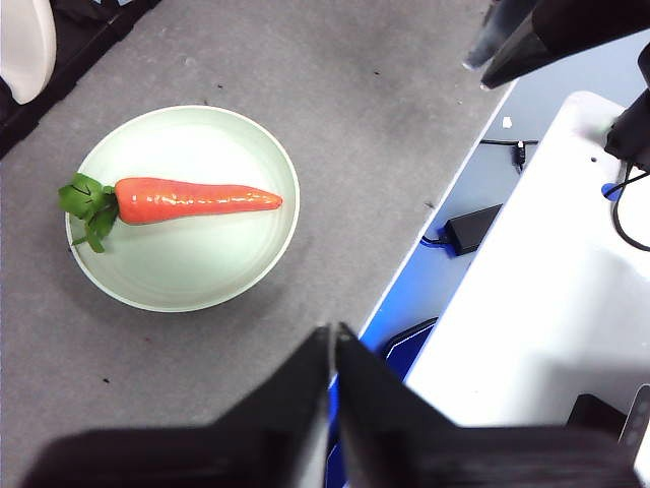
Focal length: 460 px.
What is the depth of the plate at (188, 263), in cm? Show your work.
Physical span ~ 19.1 cm
Edges: (177, 312), (196, 106)
Apparent span = sqrt((196 - 177)**2 + (312 - 106)**2) = 207 px
Depth = focal length * physical span / apparent span = 460 * 19.1 / 207 = 42.4 cm
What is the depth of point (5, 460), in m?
0.347
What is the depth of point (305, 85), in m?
0.484
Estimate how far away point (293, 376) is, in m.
0.096
